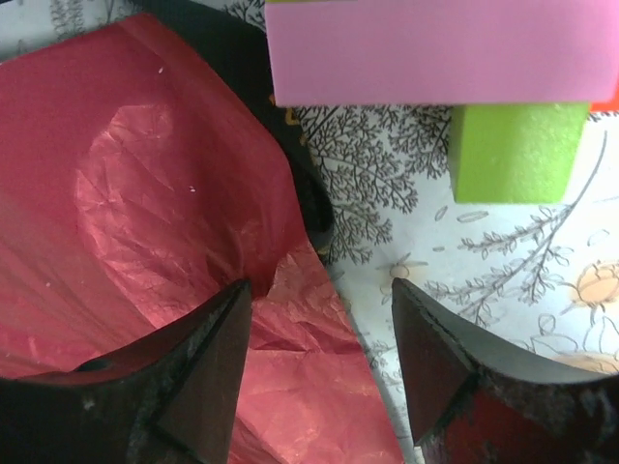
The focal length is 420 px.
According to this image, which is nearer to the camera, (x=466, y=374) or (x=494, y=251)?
(x=466, y=374)

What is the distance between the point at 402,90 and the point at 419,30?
11mm

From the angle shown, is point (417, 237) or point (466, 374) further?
point (417, 237)

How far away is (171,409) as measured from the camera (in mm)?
74

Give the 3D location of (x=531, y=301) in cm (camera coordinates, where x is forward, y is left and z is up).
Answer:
(14.5, -7.9, -2.5)

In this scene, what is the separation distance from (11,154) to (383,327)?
14.6 cm

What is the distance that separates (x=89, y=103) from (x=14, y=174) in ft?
0.141

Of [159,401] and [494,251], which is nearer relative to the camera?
[159,401]

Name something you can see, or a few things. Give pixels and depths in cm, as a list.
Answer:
- small green block [513, 150]: 9.0 cm
- big pink block [450, 47]: 7.5 cm
- block toy [489, 87]: 7.8 cm

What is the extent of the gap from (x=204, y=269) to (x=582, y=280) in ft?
0.439

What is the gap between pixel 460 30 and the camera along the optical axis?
0.073m

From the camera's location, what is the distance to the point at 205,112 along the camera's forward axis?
0.127 m

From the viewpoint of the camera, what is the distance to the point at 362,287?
15.6 cm

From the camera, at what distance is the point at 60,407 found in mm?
47

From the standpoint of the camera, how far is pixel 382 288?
15.5 centimetres

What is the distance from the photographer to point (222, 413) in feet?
0.359

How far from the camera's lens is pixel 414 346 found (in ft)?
0.368

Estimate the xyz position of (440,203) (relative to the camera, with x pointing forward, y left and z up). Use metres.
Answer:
(0.129, -0.041, 0.009)
